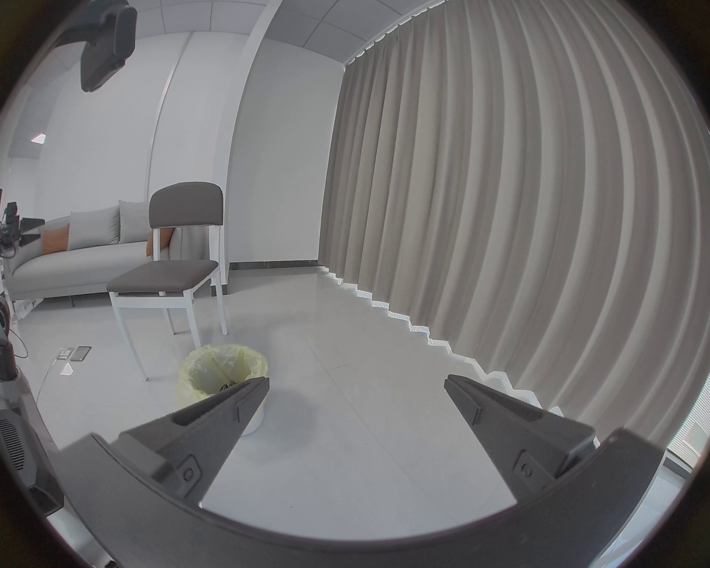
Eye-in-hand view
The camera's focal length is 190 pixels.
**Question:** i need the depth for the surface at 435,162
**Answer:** 43.8 inches

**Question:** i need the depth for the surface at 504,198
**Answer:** 28.9 inches

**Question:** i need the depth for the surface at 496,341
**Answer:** 32.0 inches

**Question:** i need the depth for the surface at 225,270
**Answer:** 55.5 inches

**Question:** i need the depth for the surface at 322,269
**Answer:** 102.1 inches

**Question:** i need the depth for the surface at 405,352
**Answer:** 41.2 inches

